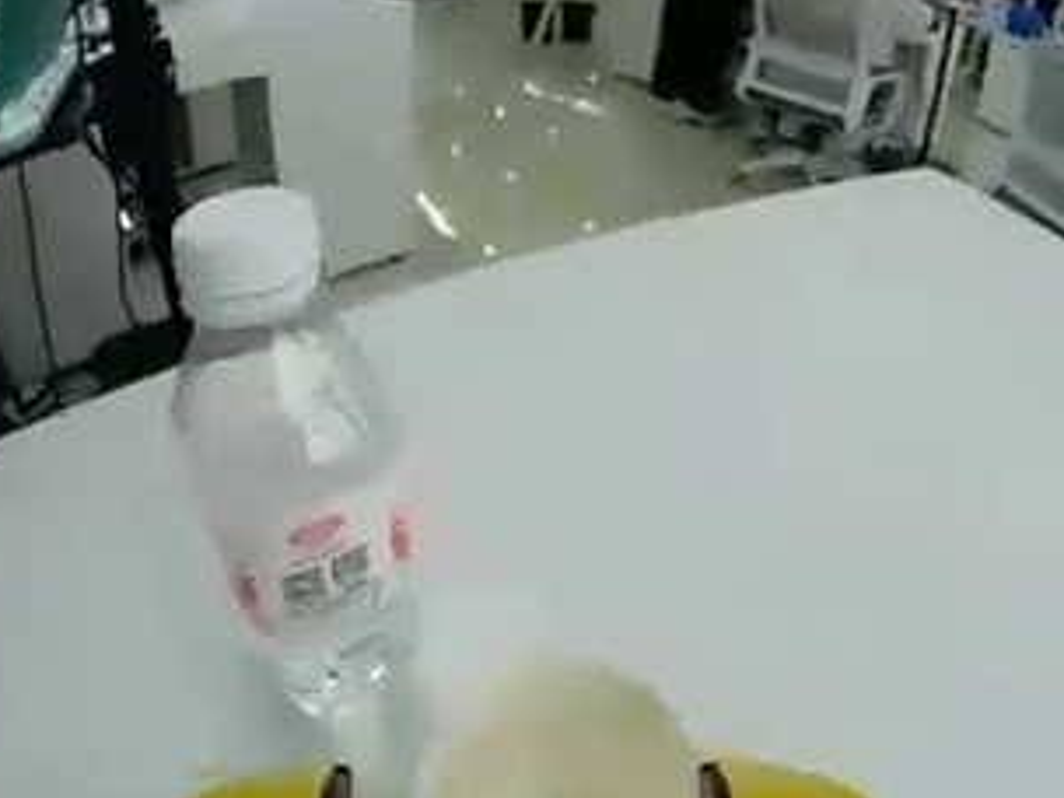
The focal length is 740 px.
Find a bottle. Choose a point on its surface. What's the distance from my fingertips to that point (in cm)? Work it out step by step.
Where the fingertips would meet: pixel (582, 760), depth ≈ 12.8 cm
Bottle: pixel (285, 418), depth ≈ 16.1 cm
Forward = object depth − fingertip depth = 16.1 − 12.8 = 3.3 cm
Right of the fingertips ≈ -6.4 cm
Down from the fingertips ≈ -6.4 cm
Total distance = √(forward² + right² + down²) = √(3.3² + (-6.4)² + (-6.4)²) = 9.6 cm
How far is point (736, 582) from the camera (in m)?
0.296
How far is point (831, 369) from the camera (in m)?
0.414
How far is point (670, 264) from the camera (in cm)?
50.3
